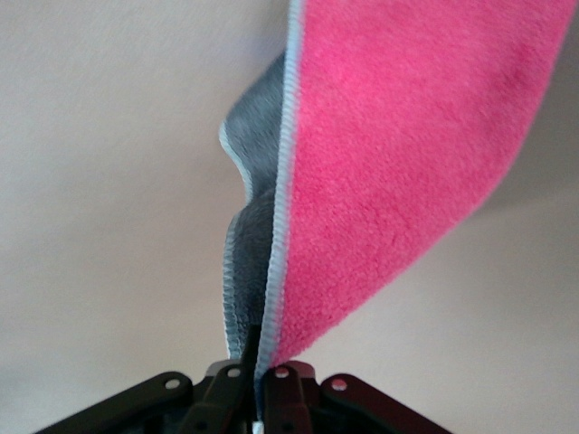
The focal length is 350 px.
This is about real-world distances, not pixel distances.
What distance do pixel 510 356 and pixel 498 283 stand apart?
9.5cm

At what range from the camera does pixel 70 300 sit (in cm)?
31.7

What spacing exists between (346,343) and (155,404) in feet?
0.790

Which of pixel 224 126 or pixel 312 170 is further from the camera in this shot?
pixel 224 126

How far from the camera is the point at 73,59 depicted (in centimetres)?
19.5

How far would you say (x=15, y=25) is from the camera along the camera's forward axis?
188mm

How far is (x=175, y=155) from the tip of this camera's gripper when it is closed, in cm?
13.3

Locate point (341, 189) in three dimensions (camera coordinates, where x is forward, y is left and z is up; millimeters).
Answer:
(151, -21, 13)

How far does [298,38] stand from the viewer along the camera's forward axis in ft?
0.502

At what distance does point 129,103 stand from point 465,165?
7.43 inches

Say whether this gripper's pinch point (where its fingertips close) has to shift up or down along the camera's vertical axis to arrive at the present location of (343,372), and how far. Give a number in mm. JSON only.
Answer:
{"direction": "down", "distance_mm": 90}

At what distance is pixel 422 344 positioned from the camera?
12.10 inches

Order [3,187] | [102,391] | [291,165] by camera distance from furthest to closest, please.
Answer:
1. [102,391]
2. [3,187]
3. [291,165]

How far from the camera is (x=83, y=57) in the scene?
194 millimetres

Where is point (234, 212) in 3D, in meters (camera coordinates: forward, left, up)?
(0.244, 0.040, 0.005)

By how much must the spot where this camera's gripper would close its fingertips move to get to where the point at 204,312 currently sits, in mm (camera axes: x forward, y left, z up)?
(145, 66, -23)

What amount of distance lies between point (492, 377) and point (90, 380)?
1.397 ft

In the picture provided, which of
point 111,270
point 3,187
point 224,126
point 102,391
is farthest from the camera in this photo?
point 102,391

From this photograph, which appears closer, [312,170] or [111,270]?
[312,170]

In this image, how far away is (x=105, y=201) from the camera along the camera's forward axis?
0.250 m

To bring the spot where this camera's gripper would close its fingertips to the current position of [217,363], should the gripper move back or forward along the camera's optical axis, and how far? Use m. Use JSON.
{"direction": "back", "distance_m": 0.040}

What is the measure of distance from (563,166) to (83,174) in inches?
12.03

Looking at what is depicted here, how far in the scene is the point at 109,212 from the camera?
0.255 metres

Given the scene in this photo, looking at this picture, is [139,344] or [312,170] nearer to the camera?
[312,170]

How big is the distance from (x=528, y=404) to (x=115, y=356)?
0.422 m

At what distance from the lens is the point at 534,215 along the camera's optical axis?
225mm

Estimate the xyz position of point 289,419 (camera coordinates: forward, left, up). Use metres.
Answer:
(0.088, 0.000, -0.051)
